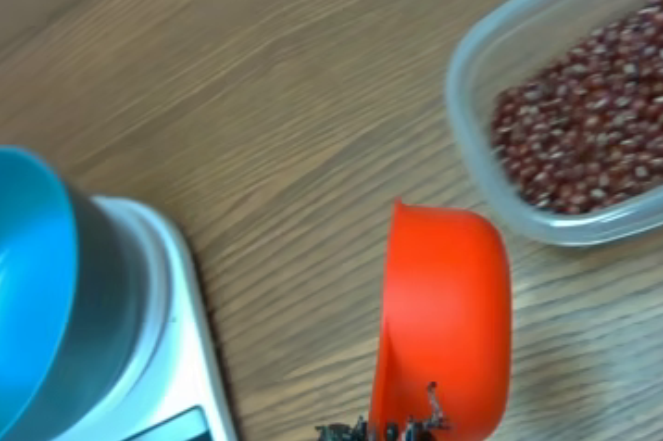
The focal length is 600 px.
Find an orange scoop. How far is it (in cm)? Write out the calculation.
Location: (449, 306)
Endpoints: (383, 321), (510, 335)
Apparent span = √((510 − 383)² + (335 − 321)²) = 128 px
Real span ≈ 2.8 cm
Distance = focal length × real span / apparent span = 600 × 2.8 / 128 = 13.1 cm
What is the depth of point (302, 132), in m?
0.380
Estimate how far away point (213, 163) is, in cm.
39.7
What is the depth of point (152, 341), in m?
0.332
